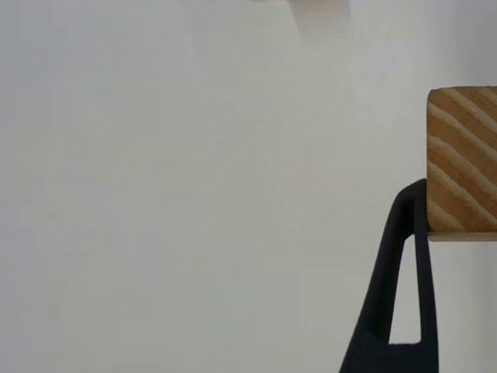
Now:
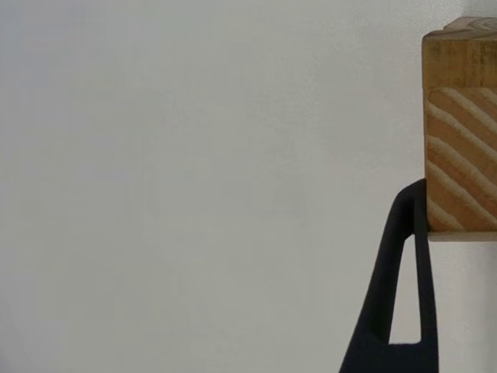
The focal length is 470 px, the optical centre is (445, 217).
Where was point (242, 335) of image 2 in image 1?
[127, 187]
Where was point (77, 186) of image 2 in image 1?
out of view
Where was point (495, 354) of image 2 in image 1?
[340, 157]
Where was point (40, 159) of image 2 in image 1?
out of view
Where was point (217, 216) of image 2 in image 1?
[93, 59]
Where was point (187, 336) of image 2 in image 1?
[75, 199]
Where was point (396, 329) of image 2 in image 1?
[258, 148]
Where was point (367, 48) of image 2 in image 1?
out of view
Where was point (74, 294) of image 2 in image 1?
out of view
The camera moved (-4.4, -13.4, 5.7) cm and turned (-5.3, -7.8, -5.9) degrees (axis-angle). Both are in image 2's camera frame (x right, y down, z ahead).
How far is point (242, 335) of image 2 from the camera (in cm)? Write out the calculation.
Same point in image 1: (127, 187)
Lens distortion: small
Corrected for the turn = (127, 187) rotated by (5.3, 7.8, 5.9) degrees = (216, 120)
Parallax in y = 120 − 335 = -215 px
Pixels from centre = 120 − 217 = -97 px
Depth = (focal length × move down − pixels from centre × move ahead) ÷ parallax = (470 × (-13.4) − (-97) × 5.7) ÷ (-215) = (-6298 − (-552.9)) ÷ (-215) = -5745.1 ÷ (-215) = 26.7 cm
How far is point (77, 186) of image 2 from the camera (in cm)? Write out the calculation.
Same point in image 1: out of view, so can't triangulate
Depth by eye ≈ 23.3 cm
